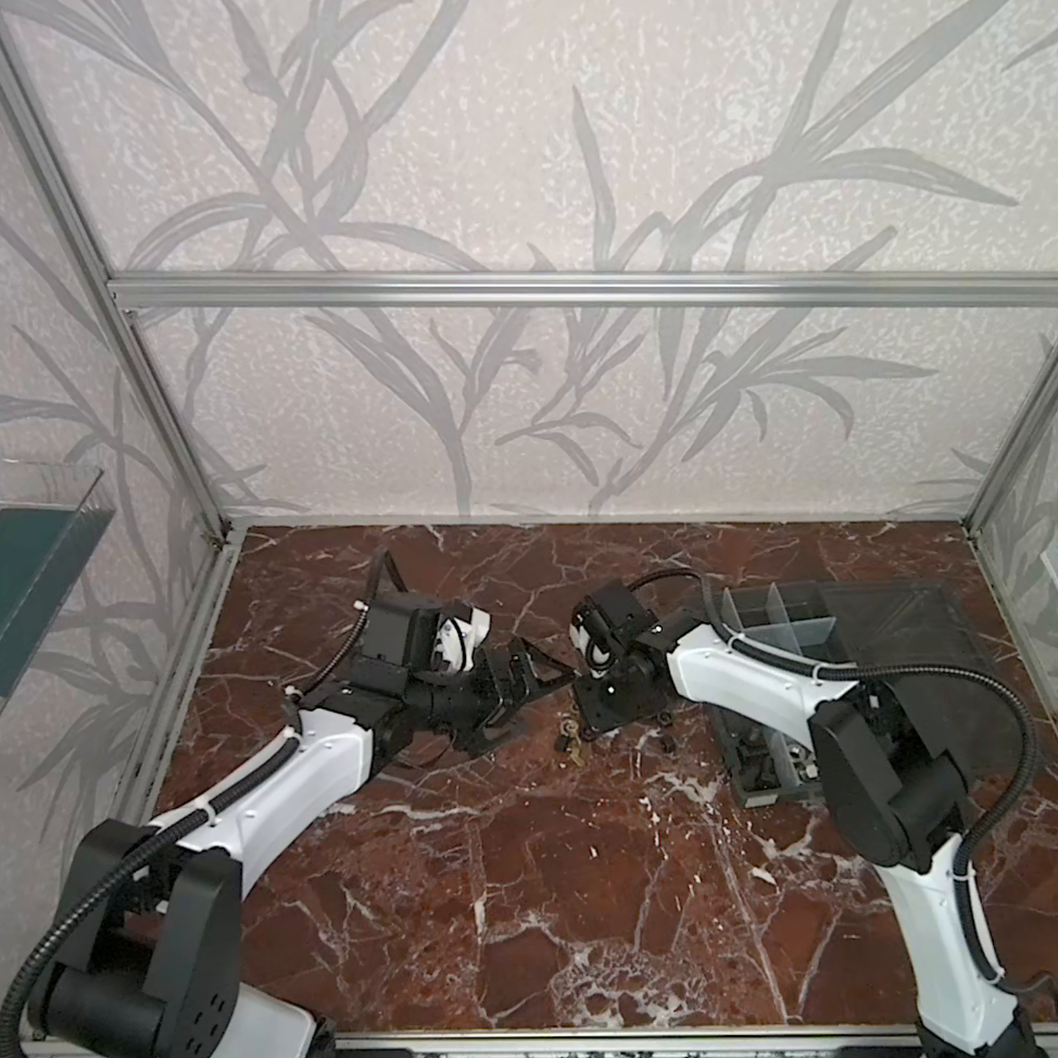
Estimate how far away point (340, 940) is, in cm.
84.8
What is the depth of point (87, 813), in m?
0.95
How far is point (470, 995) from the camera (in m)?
0.81
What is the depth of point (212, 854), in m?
0.46
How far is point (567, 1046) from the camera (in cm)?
78.7
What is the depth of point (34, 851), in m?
0.87
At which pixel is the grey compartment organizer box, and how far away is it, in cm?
(789, 617), 105.5 cm
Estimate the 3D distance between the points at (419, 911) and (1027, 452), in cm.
102.1
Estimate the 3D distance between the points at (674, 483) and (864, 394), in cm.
29.8
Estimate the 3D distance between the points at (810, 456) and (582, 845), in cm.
67.0
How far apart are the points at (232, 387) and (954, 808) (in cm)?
99.8
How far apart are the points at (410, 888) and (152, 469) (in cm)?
68.1
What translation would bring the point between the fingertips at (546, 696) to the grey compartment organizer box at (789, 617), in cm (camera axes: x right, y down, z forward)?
31.5, -7.8, 20.3
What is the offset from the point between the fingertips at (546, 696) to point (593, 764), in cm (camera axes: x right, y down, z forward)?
5.5, 10.0, 13.3
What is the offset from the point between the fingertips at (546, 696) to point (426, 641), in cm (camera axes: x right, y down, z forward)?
-10.6, -6.7, -13.3
